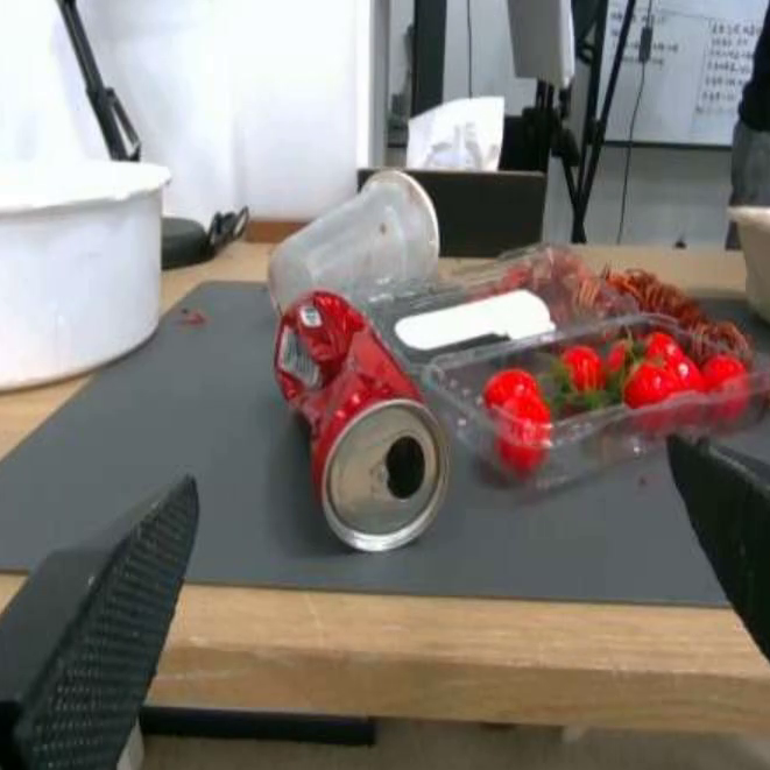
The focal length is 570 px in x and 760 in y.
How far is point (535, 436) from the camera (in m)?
0.259
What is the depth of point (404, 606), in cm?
21.5
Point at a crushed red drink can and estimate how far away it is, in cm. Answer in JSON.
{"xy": [380, 445], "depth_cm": 22.5}
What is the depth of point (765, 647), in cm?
9.2
